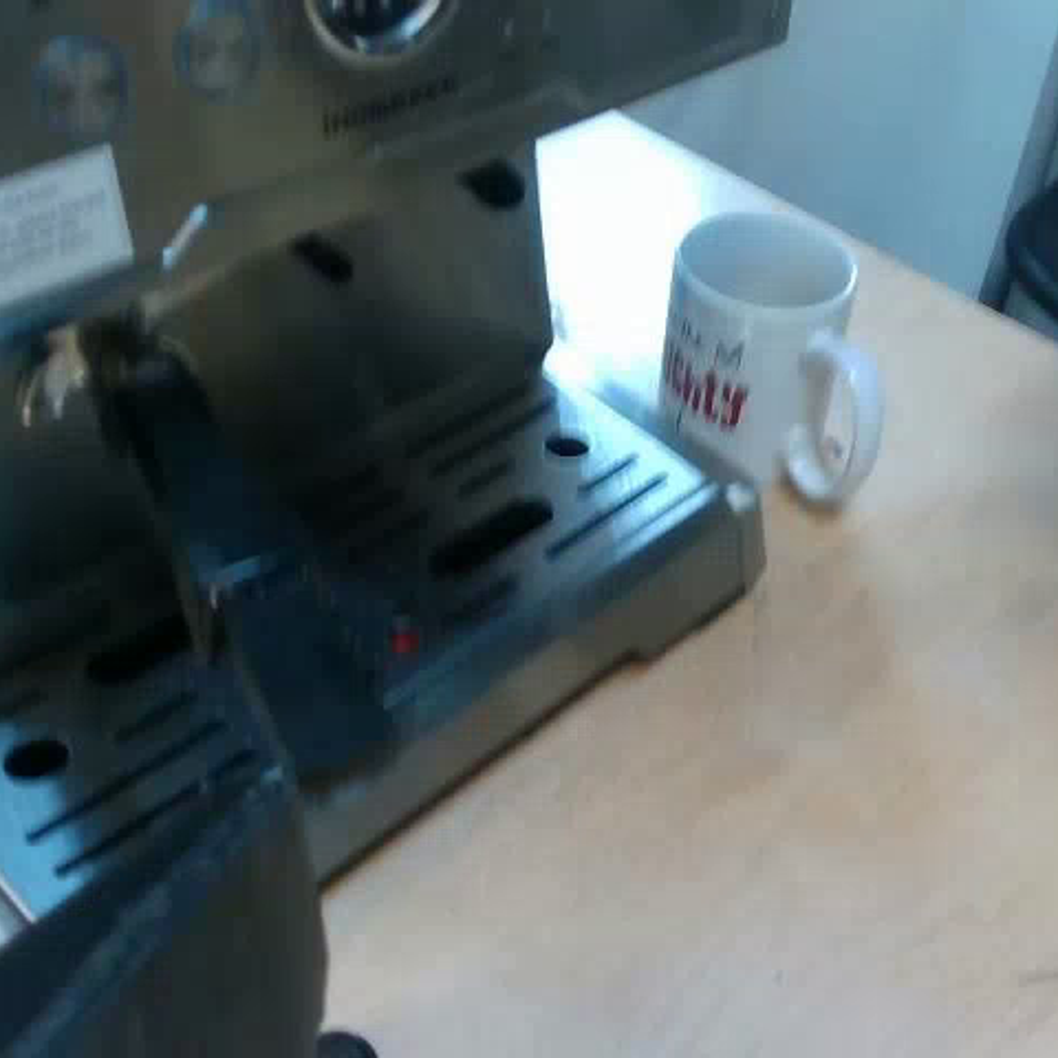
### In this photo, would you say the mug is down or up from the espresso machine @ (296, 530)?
up

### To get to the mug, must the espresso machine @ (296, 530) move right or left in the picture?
right

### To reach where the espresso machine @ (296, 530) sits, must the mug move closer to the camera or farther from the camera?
closer

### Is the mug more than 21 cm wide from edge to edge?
no

